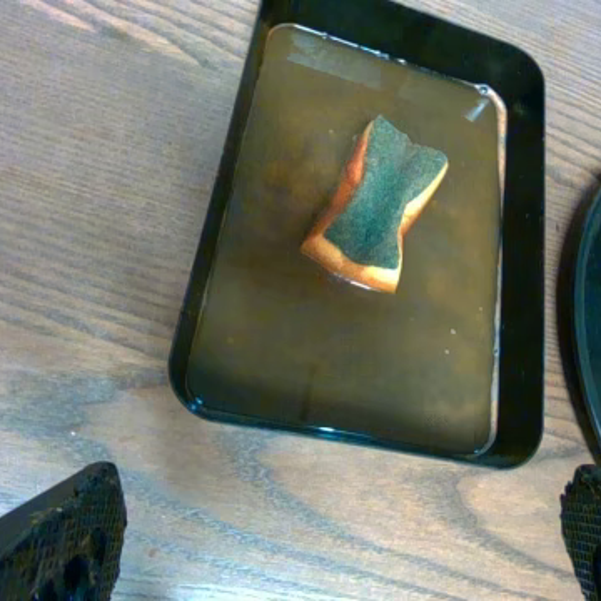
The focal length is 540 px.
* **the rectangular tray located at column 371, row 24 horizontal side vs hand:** right
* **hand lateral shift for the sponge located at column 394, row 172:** right: 28 millimetres
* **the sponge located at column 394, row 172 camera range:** 305 millimetres
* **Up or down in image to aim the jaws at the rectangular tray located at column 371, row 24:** up
